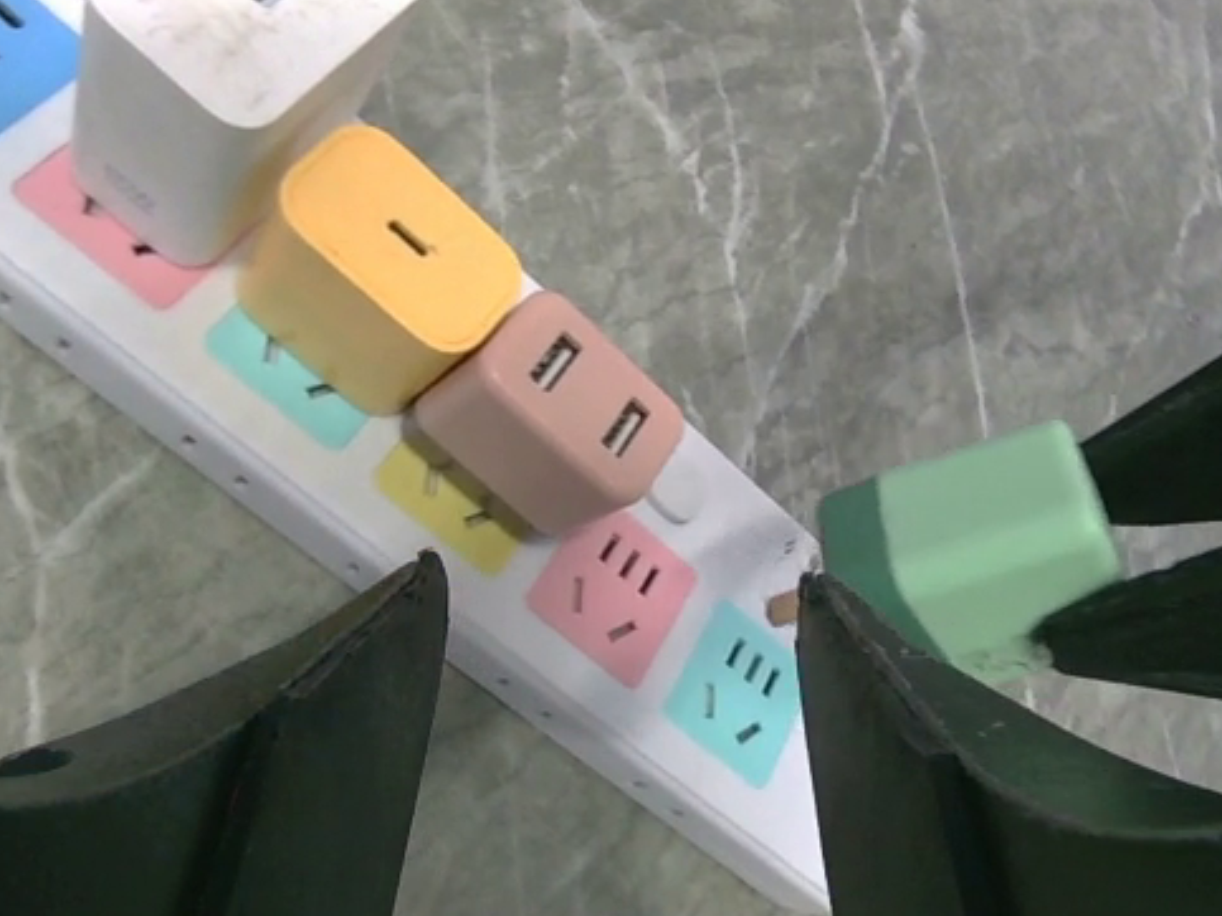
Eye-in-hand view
The green USB charger plug at (x=970, y=542) from the pink charger at (x=547, y=413), distance, in inches? Format: JSON

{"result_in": 3}

How distant is the free pink socket at (x=616, y=590) from the yellow charger at (x=378, y=277), in inches? Format: JSON

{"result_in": 4}

how wide is the yellow charger at (x=378, y=277), more than 3 inches? Format: JSON

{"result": false}

Find which of the pink charger at (x=547, y=413) and the white charger at (x=239, y=24) lies farther from the camera. Format: JSON

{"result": "pink charger"}

What is the distance between the camera and the yellow charger at (x=378, y=277), in inches? Format: JSON

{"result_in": 7}

Does the pink charger at (x=547, y=413) fit in 0.8 inches of space side to side? Format: JSON

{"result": false}

